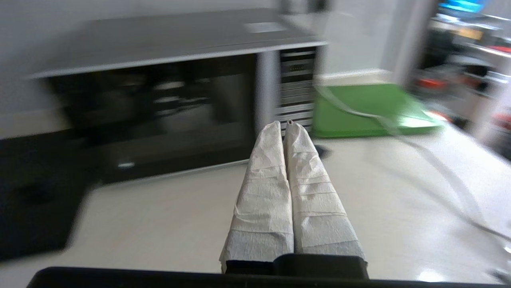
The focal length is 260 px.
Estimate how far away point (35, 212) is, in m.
0.538
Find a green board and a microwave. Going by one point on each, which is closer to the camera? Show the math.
Green board: pixel (380, 99), depth ≈ 82.6 cm
Microwave: pixel (171, 84), depth ≈ 45.3 cm
Compare the depths: 45.3 < 82.6
Closer: microwave
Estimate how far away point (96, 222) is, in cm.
51.1
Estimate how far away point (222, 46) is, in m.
0.465
